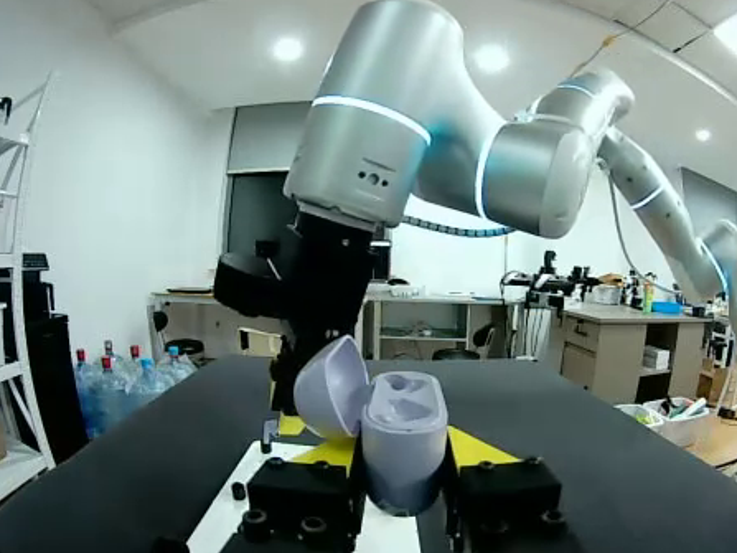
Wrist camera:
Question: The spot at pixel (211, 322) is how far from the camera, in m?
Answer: 2.723 meters

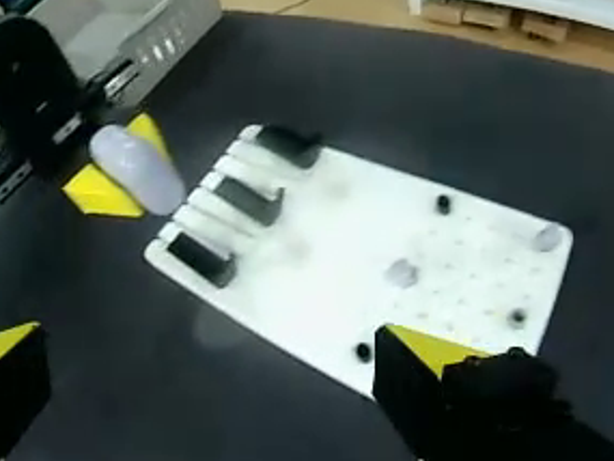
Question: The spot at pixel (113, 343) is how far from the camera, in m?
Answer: 0.333 meters

